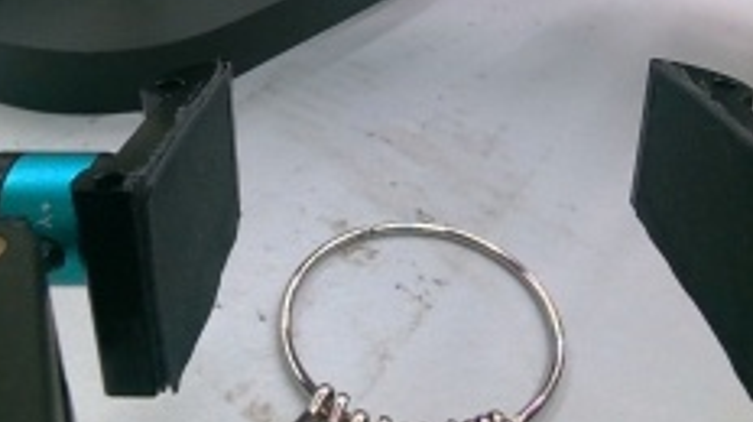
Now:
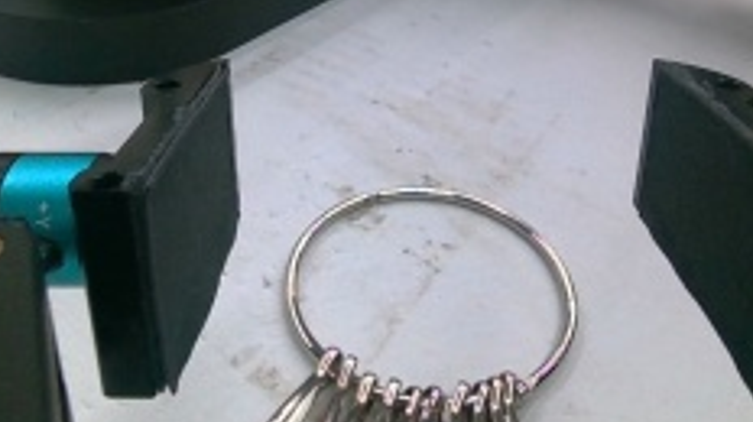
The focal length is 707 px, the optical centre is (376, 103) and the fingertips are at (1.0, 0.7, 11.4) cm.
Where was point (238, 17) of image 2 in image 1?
[239, 46]
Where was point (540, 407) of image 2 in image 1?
out of view
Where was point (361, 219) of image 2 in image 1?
[355, 254]
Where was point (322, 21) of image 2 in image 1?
[320, 51]
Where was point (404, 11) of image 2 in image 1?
[400, 42]
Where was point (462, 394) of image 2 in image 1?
out of view
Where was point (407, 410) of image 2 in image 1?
out of view
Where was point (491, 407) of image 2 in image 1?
out of view
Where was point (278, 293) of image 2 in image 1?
[273, 328]
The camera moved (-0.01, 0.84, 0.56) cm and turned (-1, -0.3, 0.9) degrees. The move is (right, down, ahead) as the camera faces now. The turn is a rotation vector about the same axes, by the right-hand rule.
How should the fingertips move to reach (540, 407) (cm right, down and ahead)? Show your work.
Same point in image 1: out of view, so can't triangulate
Depth ≈ 18.8 cm
Right of the camera = (x − centre x) × depth / focal length = (540 − 376) × 18.8 / 707 = 4.4 cm
Down from the camera = (y − centre y) × depth / focal length = (407 − 103) × 18.8 / 707 = 8.1 cm
From the fingertips = (right, down, depth) − fingertips = (4.4, 8.1, 18.8) − (1.0, 0.7, 11.4) = (3.4, 7.4, 7.4) cm
Between the fingers? no
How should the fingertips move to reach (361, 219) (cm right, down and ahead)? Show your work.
Same point in image 1: (355, 254)
Lens distortion: small
Corrected for the turn = (355, 254) rotated by (1, 0.3, -0.9) degrees = (361, 241)
Shift in y = 241 − 219 = 22 px
Pixels from centre = 241 − 103 = 138 px
Depth = (focal length × move down − pixels from centre × move ahead) / shift = (707 × 0.84 − 138 × 0.56) / 22 = (593.88 − 77.28) / 22 = 516.6 / 22 = 23.5 cm
Right of the camera = (x − centre x) × depth / focal length = (361 − 376) × 23.5 / 707 = -0.5 cm
Down from the camera = (y − centre y) × depth / focal length = (219 − 103) × 23.5 / 707 = 3.9 cm
From the fingertips = (right, down, depth) − fingertips = (-0.5, 3.9, 23.5) − (1.0, 0.7, 11.4) = (-1.5, 3.2, 12.1) cm
Between the fingers? no
